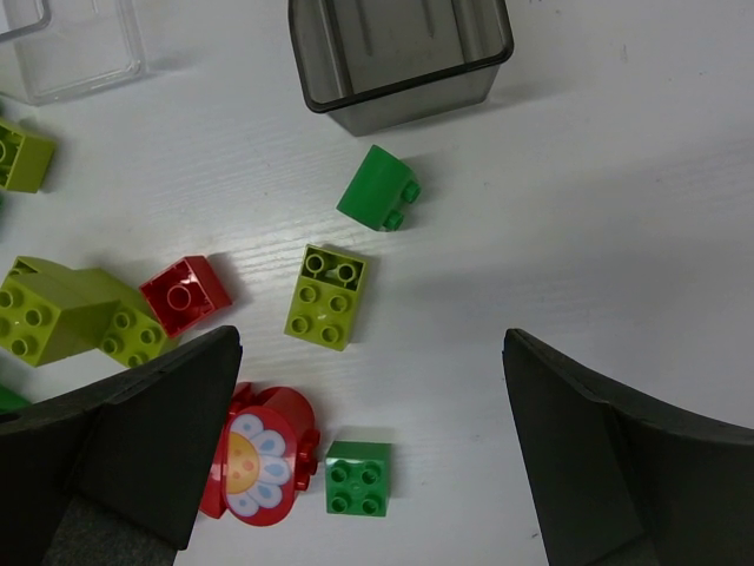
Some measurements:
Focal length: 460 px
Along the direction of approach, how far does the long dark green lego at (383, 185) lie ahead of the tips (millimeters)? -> 77 millimeters
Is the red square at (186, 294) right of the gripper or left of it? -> Left
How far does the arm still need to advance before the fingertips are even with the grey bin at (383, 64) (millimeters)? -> 152 millimeters
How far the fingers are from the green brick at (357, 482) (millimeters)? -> 121 millimeters
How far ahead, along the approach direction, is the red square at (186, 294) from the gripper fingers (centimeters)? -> 6.8 centimeters
